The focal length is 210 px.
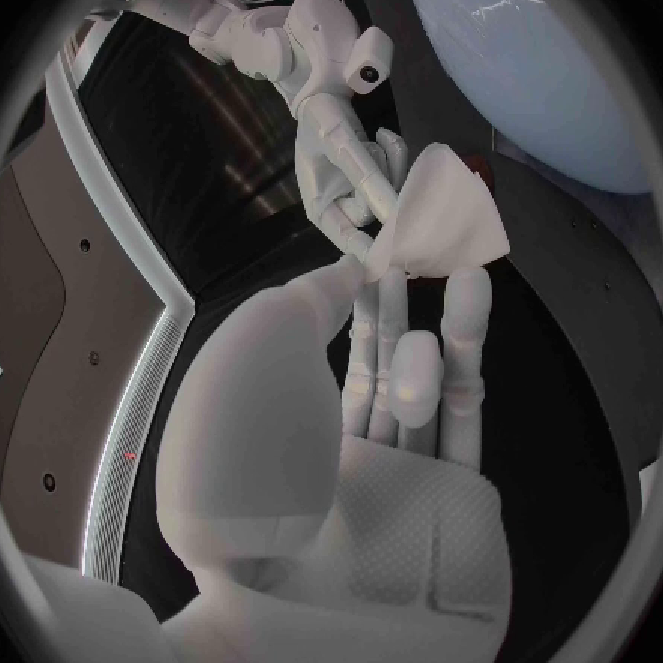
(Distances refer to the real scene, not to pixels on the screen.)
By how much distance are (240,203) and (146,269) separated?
0.72 metres

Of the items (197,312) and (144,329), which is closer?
(144,329)

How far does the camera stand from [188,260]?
1.17 m

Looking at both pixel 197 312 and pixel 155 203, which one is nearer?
pixel 155 203

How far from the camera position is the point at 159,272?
1.05m

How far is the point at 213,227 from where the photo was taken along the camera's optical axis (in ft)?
3.45

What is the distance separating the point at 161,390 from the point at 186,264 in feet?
2.35

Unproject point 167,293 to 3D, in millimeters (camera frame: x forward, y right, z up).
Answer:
(1115, -1124, 226)

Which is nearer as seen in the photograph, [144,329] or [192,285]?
[144,329]

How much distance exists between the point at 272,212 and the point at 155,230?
813mm

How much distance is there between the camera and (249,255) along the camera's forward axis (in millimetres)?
1222

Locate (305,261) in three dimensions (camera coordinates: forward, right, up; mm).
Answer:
(995, -130, 281)

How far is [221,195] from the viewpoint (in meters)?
0.93

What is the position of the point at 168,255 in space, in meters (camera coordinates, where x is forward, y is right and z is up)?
(1.118, -1.135, 0.443)

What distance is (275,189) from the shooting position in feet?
3.22

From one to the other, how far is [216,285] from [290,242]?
62.7 centimetres

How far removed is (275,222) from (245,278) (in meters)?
0.34

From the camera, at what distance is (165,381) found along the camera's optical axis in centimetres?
104.0

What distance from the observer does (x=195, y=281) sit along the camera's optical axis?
51.34 inches

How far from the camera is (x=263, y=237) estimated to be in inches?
45.54

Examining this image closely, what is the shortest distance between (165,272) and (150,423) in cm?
81.1
